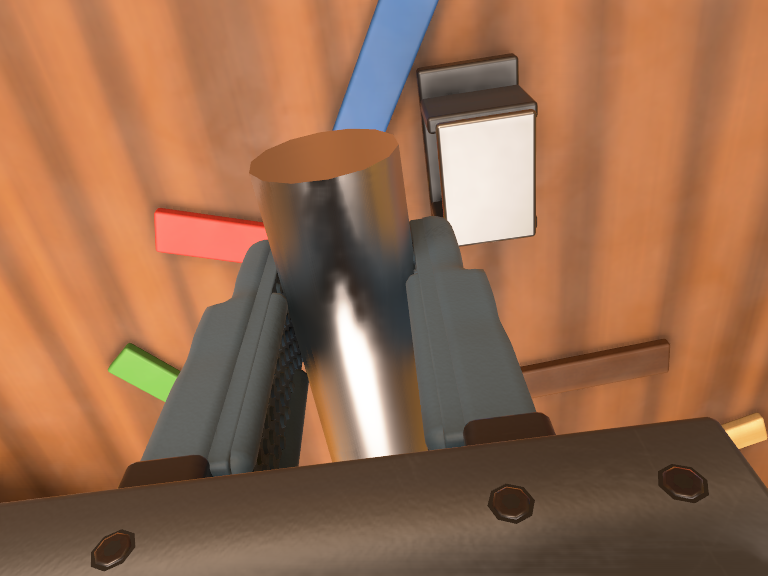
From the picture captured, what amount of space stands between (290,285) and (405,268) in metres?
0.026

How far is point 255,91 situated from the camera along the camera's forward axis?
28.8 cm

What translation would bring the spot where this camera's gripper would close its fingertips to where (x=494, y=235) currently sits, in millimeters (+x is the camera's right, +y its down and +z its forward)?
(61, -22, 121)

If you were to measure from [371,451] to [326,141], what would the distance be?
7.8cm

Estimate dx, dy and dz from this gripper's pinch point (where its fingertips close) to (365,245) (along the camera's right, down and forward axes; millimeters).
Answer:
(4, -5, -39)

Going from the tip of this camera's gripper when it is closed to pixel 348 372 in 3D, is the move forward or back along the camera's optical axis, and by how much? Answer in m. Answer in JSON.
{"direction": "back", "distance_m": 0.022}

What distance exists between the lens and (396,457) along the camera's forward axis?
6.7 centimetres

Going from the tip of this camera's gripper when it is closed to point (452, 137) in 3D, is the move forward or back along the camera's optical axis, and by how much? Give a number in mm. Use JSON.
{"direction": "forward", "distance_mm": 94}

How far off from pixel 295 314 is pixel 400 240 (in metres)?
0.030

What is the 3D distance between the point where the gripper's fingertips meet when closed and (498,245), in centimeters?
20.3

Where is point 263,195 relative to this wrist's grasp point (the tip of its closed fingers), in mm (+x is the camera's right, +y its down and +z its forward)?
(-17, -15, -40)

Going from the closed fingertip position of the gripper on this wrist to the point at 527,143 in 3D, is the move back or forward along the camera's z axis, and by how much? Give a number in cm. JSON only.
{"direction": "forward", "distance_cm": 9.7}

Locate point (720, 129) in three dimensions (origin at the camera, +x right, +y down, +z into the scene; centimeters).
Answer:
(18.2, -8.6, 30.6)

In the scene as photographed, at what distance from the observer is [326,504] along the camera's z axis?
0.062 metres

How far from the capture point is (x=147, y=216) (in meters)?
0.322

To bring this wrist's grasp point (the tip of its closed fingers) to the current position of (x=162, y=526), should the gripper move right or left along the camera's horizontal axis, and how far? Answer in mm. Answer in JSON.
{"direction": "left", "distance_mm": 17}

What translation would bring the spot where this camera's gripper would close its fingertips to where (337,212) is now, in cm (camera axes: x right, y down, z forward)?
(-0.1, -1.1, -4.4)

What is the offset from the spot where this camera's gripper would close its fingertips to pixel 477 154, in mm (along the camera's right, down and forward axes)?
(49, -56, 99)

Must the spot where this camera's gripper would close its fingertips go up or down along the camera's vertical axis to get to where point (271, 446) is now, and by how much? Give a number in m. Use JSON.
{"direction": "down", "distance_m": 0.034}

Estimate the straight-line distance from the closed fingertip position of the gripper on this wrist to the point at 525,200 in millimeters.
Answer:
139
